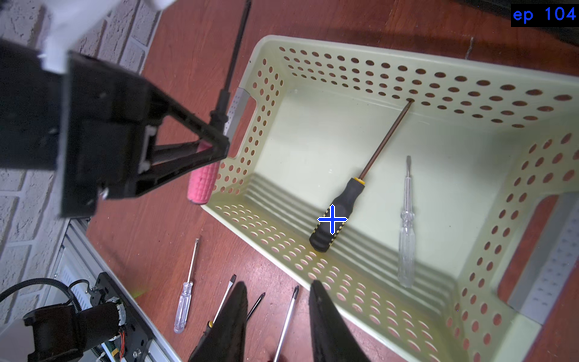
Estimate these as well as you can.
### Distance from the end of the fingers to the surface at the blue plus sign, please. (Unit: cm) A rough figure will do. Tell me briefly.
Straight-line range from the fingertips to the surface at the blue plus sign: 15 cm.

